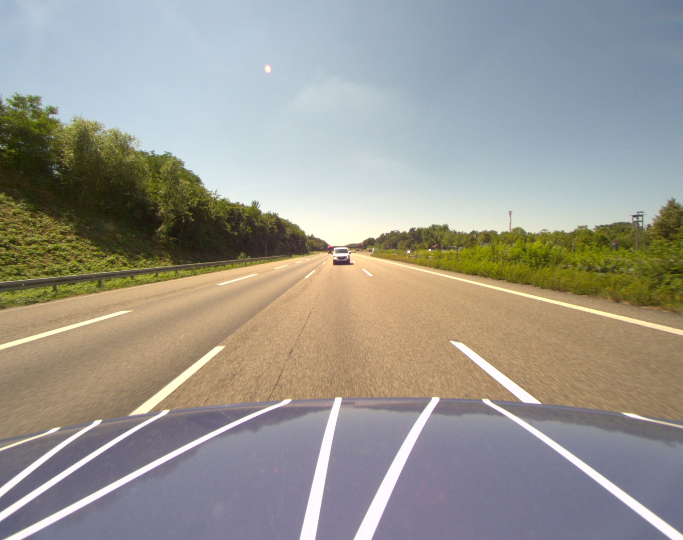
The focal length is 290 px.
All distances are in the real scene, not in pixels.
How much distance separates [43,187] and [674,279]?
33251 mm

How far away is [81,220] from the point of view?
68.4 feet

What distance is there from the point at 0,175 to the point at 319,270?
22530 millimetres

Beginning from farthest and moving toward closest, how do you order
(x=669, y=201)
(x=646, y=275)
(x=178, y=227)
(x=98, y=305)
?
(x=669, y=201) → (x=178, y=227) → (x=98, y=305) → (x=646, y=275)

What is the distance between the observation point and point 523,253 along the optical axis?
13243 millimetres

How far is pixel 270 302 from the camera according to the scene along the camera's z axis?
951 centimetres

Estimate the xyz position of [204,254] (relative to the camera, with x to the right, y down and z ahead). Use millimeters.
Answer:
(-15270, -1748, 31694)

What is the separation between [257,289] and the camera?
1264 cm

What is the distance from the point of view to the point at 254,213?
152ft

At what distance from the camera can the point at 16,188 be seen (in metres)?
19.0

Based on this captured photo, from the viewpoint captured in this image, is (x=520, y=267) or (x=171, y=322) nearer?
(x=171, y=322)

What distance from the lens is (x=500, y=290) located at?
1083cm

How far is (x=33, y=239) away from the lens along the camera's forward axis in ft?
49.8

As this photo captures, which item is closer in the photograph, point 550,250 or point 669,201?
point 550,250

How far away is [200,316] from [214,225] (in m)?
30.0

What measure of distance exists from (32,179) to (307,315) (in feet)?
85.0

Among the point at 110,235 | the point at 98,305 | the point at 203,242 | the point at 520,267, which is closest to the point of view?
the point at 98,305

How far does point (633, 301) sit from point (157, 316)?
12.1 m

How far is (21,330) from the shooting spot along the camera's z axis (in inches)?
256

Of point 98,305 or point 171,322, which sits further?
point 98,305

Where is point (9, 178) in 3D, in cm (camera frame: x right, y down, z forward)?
(-2287, -631, 1915)

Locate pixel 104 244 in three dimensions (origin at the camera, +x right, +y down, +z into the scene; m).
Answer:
(-16.52, -1.79, 19.74)

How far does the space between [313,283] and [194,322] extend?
7.60 m
